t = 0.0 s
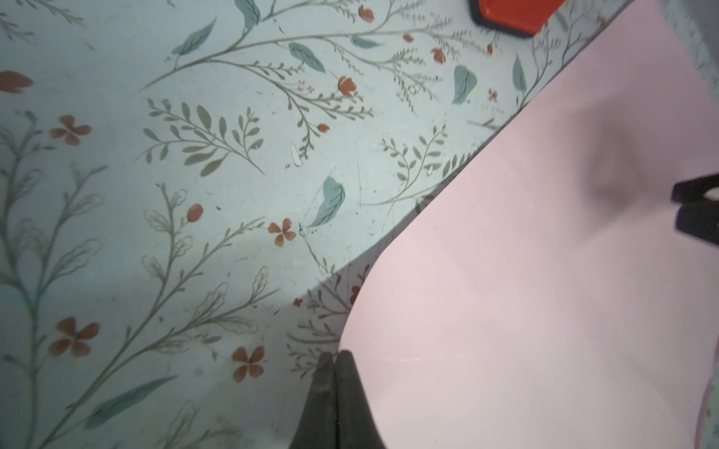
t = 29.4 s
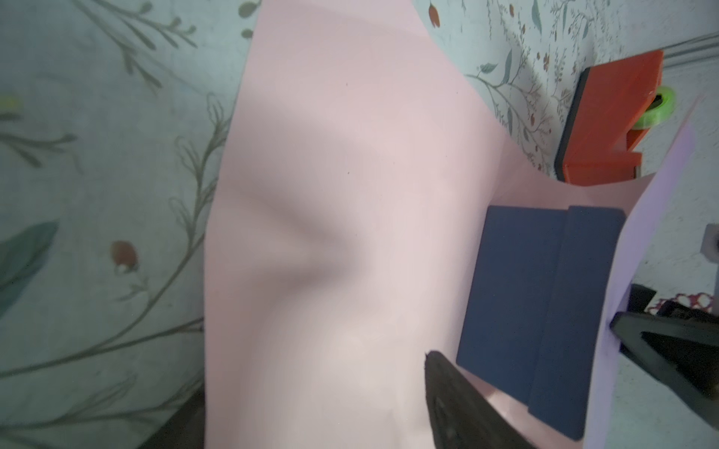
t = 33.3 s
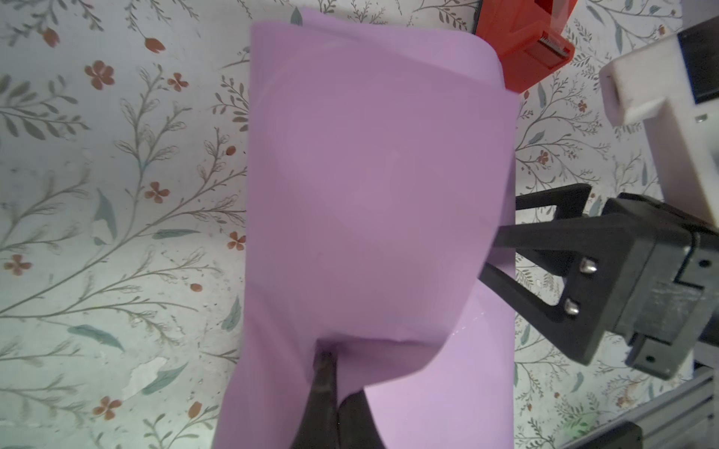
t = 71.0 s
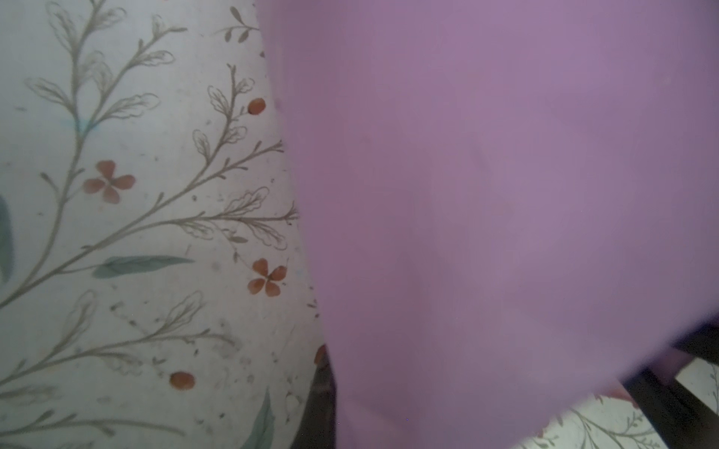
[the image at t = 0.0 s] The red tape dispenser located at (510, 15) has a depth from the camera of 184 mm.
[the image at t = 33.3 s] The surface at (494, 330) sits 169 mm from the camera.
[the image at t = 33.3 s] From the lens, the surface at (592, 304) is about 114 mm away.
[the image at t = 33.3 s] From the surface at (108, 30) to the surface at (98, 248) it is 139 mm.
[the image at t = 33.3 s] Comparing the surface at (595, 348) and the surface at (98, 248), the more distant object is the surface at (98, 248).
